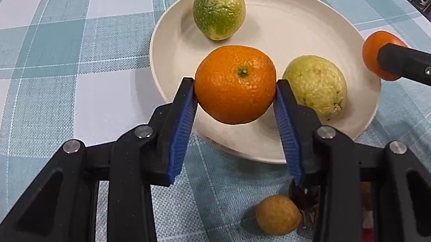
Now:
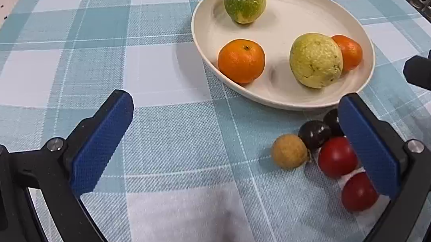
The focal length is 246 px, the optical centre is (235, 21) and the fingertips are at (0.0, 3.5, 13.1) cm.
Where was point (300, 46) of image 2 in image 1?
[295, 72]
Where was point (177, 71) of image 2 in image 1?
[136, 106]
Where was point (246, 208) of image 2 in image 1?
out of view
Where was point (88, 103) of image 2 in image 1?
[37, 150]
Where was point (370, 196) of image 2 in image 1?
out of view
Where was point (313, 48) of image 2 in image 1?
[310, 78]
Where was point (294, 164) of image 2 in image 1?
[285, 232]
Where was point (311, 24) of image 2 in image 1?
[301, 35]
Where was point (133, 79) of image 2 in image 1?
[85, 119]
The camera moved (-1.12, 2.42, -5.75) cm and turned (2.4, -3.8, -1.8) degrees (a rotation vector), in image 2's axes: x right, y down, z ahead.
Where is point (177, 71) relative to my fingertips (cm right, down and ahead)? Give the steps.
Same point in image 1: (136, 106)
Lens distortion: too large to triangulate
Estimated depth ~ 23.0 cm
Right of the camera = (x - centre x) * depth / focal length = (177 - 235) * 23.0 / 246 = -5.4 cm
Down from the camera = (y - centre y) * depth / focal length = (71 - 21) * 23.0 / 246 = 4.7 cm
Offset = (right, down, depth) - fingertips = (-5.4, 4.7, 23.0) - (0.0, 3.5, 13.1) = (-5.4, 1.2, 9.9) cm
Between the fingers? no
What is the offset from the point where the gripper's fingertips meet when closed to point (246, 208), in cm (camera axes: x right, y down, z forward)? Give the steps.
Same point in image 1: out of view, so can't triangulate
Estimated depth ~ 13.4 cm
Right of the camera ~ 0.8 cm
Down from the camera ~ 13.0 cm
Offset = (right, down, depth) - fingertips = (0.8, 13.0, 13.4) - (0.0, 3.5, 13.1) = (0.8, 9.5, 0.3) cm
Between the fingers? no
